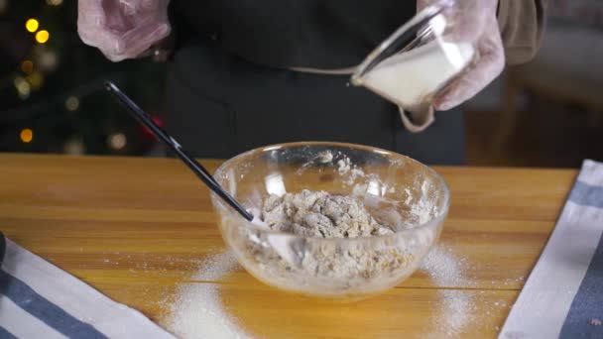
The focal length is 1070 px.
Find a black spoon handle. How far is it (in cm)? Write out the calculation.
Pixel: (177, 149)
Edges: (105, 82), (251, 219)
Apparent span = √((251 - 105)² + (219 - 82)²) = 200 px
True span ≈ 18.8 cm
Depth = focal length × true span / apparent span = 1070 × 18.8 / 200 = 100.6 cm
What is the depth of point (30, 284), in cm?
102.3
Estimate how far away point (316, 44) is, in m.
1.311
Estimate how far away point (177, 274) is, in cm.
105.6
